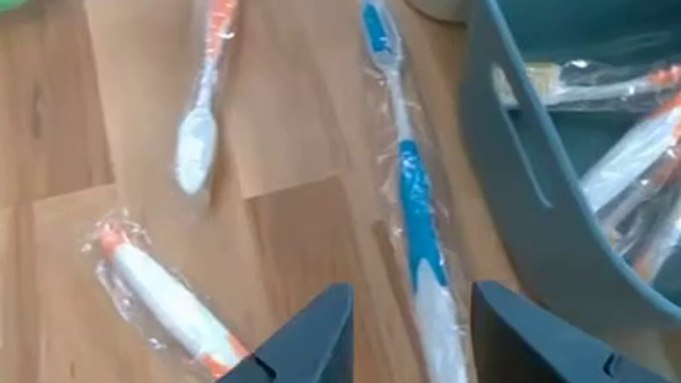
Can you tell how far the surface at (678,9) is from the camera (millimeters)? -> Approx. 250 mm.
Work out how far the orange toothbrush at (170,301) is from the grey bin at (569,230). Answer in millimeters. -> Approx. 128 mm.
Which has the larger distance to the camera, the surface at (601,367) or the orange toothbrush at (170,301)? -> The orange toothbrush at (170,301).
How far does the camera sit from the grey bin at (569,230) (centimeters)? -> Approx. 15.5 cm.
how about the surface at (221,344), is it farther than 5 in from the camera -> Yes.
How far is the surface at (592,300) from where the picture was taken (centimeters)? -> Approx. 16.9 cm.
